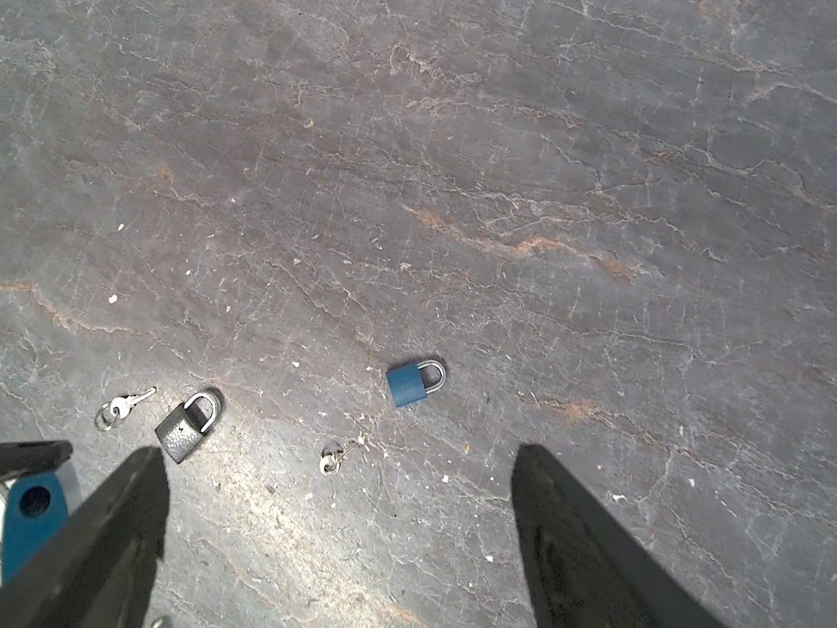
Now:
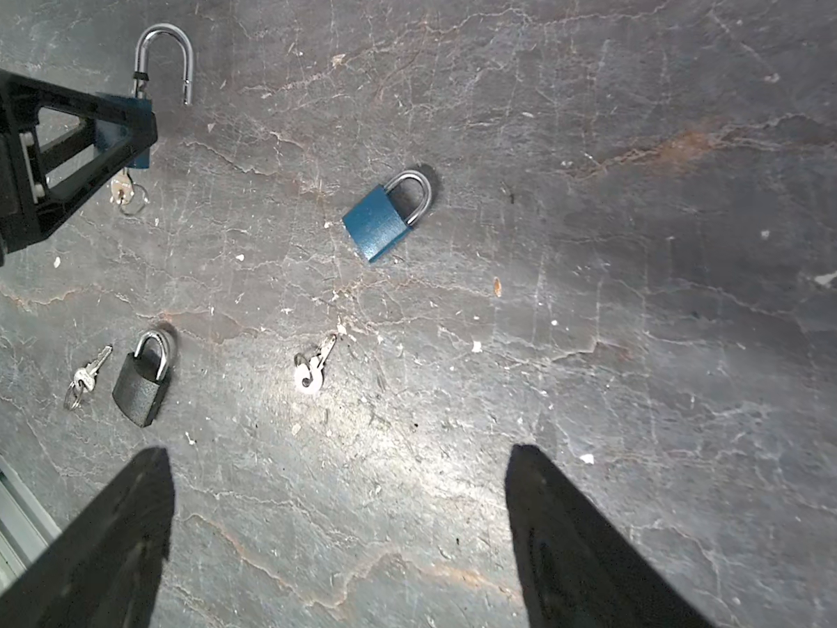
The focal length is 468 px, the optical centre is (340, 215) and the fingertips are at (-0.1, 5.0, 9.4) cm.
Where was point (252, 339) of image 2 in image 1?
[290, 424]
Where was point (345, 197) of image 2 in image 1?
[386, 356]
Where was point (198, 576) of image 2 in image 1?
[193, 585]
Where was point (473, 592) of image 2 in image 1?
[404, 625]
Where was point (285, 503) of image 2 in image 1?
[286, 546]
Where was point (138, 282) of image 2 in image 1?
[197, 347]
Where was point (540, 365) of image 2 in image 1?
[478, 500]
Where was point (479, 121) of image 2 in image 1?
[481, 348]
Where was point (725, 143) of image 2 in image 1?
[594, 416]
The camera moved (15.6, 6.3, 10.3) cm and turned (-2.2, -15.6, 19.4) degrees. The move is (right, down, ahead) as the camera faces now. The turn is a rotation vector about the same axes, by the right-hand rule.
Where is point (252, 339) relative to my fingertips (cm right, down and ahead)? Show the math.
In image 1: (290, 424)
Lens distortion: small
Corrected for the turn = (290, 424) rotated by (2.2, 15.6, -19.4) degrees = (486, 392)
Disparity in x = 486 - 252 = 234 px
Pixels from centre = 486 - 340 = 146 px
Depth = (focal length × move right - pixels from centre × move ahead) / disparity = (468 × 15.6 - 146 × 10.3) / 234 = (7300.8 - 1503.8) / 234 = 5797 / 234 = 24.8 cm
Right of the camera ≈ -4.7 cm
Down from the camera ≈ 6.1 cm
Offset = (right, down, depth) - fingertips = (-4.7, 6.1, 24.8) - (-0.1, 5.0, 9.4) = (-4.6, 1.1, 15.4) cm
Between the fingers? no
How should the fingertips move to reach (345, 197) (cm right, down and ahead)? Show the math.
In image 1: (386, 356)
Lens distortion: small
Corrected for the turn = (386, 356) rotated by (2.2, 15.6, -19.4) degrees = (564, 300)
Disparity in x = 564 - 345 = 219 px
Pixels from centre = 564 - 340 = 224 px
Depth = (focal length × move right - pixels from centre × move ahead) / disparity = (468 × 15.6 - 224 × 10.3) / 219 = (7300.8 - 2307.2) / 219 = 4993.6 / 219 = 22.8 cm
Right of the camera = (x - centre x) × depth / focal length = (345 - 340) × 22.8 / 468 = 0.2 cm
Down from the camera = (y - centre y) × depth / focal length = (197 - 215) × 22.8 / 468 = -0.9 cm
Offset = (right, down, depth) - fingertips = (0.2, -0.9, 22.8) - (-0.1, 5.0, 9.4) = (0.3, -5.9, 13.4) cm
Between the fingers? no
